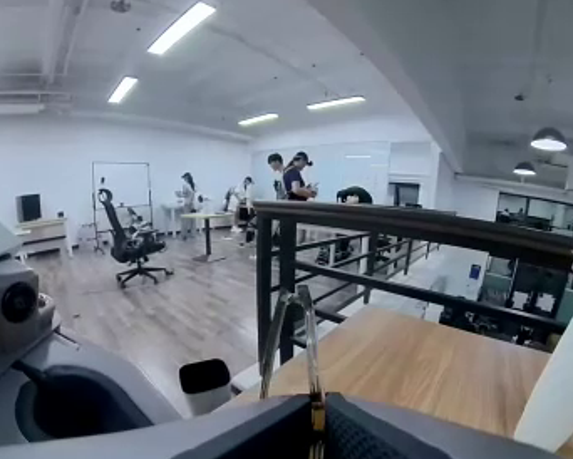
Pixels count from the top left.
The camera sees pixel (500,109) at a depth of 3.25 m.
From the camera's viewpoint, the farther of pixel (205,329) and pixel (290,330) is pixel (205,329).
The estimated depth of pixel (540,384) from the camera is 0.17 m.
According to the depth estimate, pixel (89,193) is 4.29 m from the camera.
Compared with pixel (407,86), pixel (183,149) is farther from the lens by 3.26 m.
